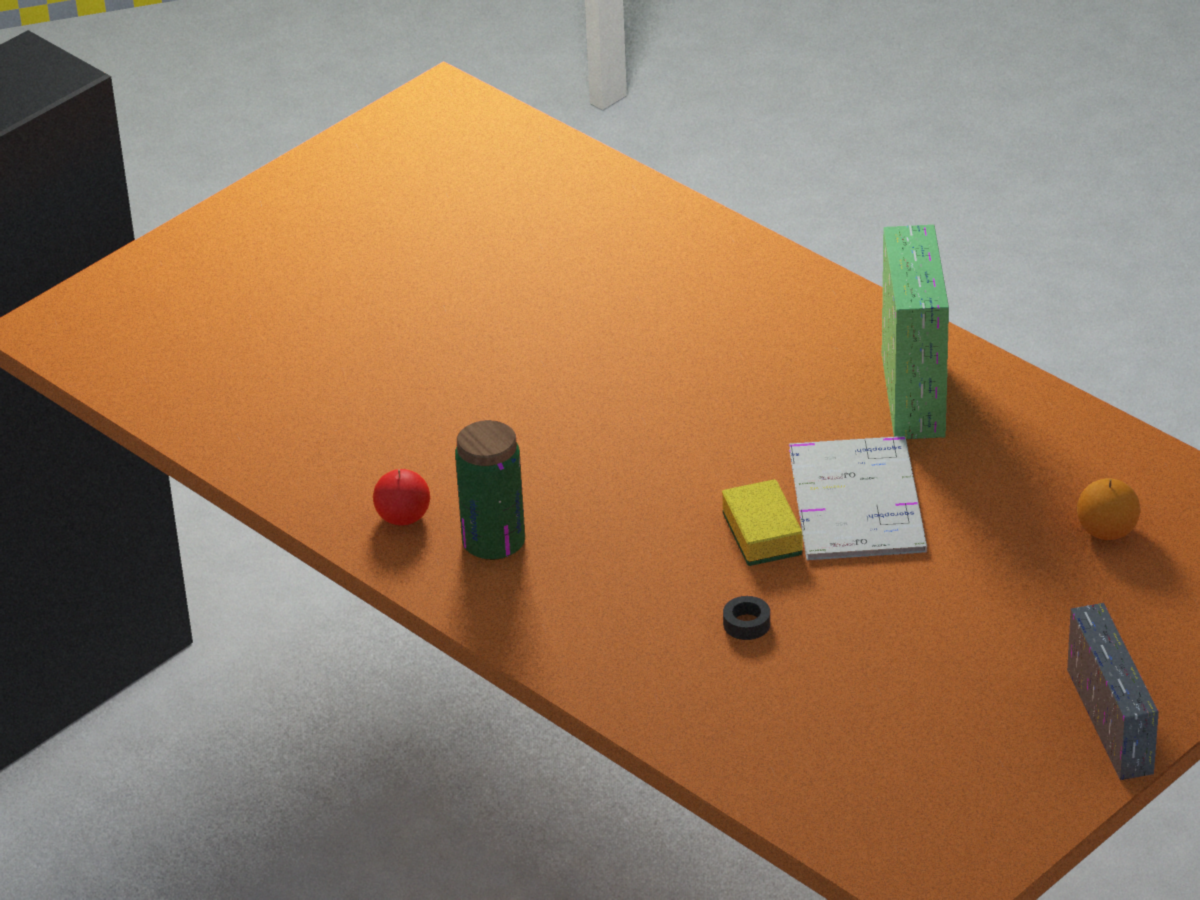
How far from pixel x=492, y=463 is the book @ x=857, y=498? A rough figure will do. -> around 44 centimetres
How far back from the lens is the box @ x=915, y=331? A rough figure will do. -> around 420 centimetres
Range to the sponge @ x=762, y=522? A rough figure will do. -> around 414 centimetres
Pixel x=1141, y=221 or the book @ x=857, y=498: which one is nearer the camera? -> the book @ x=857, y=498
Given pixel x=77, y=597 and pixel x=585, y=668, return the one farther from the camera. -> pixel x=77, y=597
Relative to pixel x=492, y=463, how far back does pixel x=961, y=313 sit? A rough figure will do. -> around 185 centimetres
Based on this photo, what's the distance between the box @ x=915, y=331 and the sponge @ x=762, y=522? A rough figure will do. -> around 29 centimetres
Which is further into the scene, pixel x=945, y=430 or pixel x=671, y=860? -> pixel x=671, y=860
